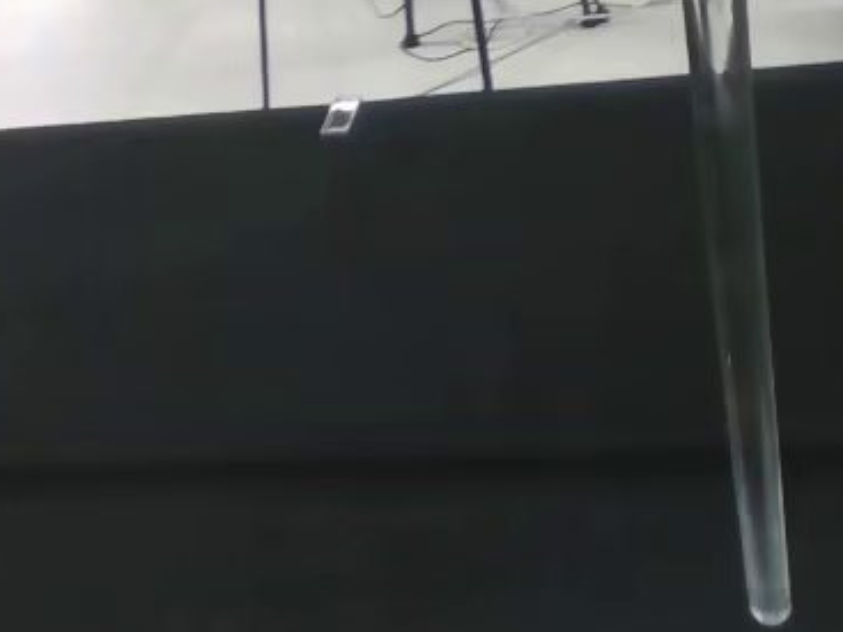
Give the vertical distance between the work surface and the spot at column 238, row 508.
0 millimetres.
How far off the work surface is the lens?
412 millimetres.
